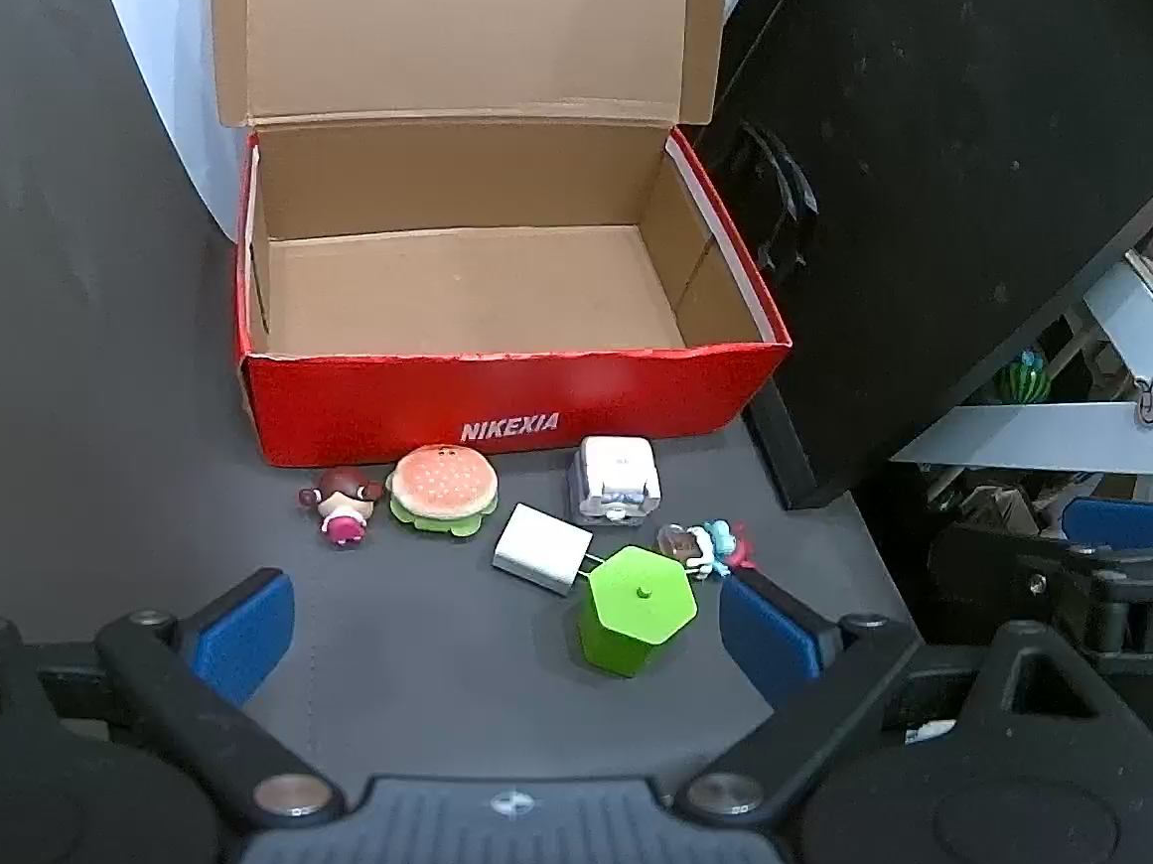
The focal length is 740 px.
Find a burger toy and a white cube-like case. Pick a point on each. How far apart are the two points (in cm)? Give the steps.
Burger toy: pixel (443, 490), depth ≈ 41.5 cm
White cube-like case: pixel (613, 480), depth ≈ 43.0 cm
Offset across the image ≈ 9.8 cm
Depth offset = 43.0 − 41.5 = 1.5 cm
Total distance = √(offset across the image² + depth offset²) = √(9.8² + 1.5²) = 9.9 cm
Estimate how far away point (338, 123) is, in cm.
48.3
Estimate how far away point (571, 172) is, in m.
0.555
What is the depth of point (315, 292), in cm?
50.8
